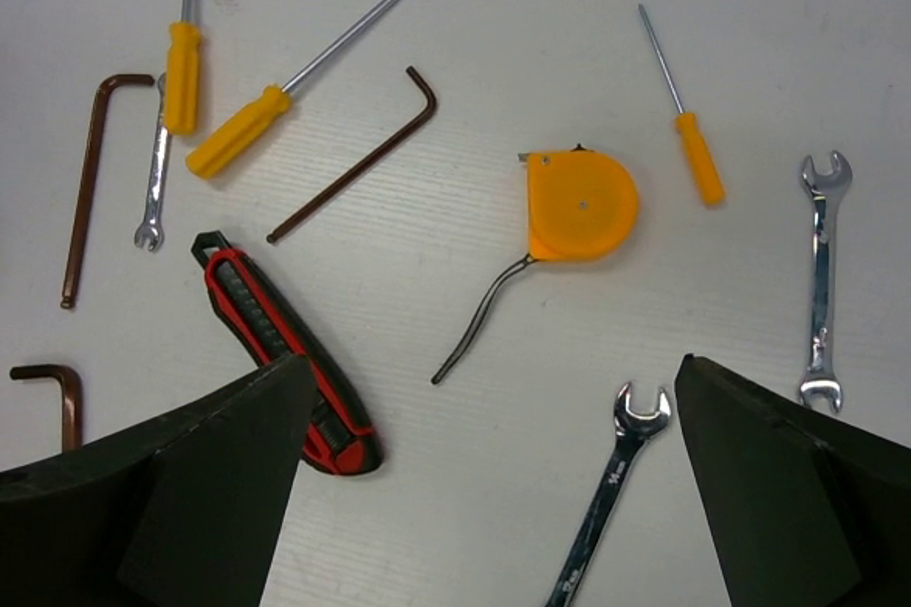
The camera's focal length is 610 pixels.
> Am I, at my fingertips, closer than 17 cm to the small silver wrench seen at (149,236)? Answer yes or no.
no
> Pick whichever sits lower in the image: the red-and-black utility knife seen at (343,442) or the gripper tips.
the red-and-black utility knife seen at (343,442)
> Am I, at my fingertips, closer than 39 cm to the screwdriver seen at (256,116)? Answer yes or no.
yes
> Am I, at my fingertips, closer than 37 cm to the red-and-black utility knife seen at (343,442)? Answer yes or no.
yes
